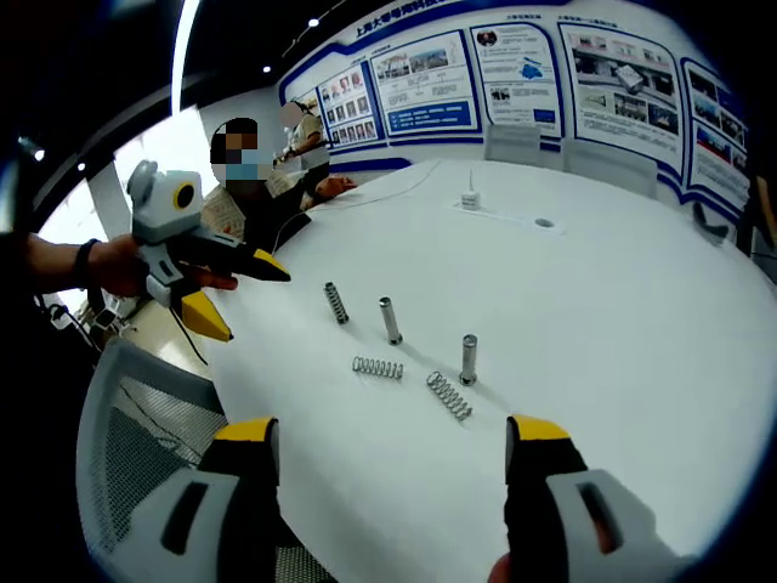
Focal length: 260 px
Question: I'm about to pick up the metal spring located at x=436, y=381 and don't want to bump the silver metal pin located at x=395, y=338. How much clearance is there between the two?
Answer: 2.2 inches

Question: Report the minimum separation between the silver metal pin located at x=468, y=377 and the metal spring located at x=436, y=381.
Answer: 0.4 inches

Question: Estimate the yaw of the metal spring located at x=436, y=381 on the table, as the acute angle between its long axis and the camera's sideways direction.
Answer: 62°

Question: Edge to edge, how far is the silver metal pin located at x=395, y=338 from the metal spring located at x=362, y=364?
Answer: 1.0 inches

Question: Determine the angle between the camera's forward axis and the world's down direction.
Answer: 54°

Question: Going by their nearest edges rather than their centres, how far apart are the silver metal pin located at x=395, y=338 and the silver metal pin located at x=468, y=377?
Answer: 3.1 inches

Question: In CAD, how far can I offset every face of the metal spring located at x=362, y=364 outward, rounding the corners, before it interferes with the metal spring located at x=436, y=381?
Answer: 1.0 inches

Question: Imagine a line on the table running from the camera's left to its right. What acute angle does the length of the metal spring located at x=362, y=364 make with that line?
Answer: 18°

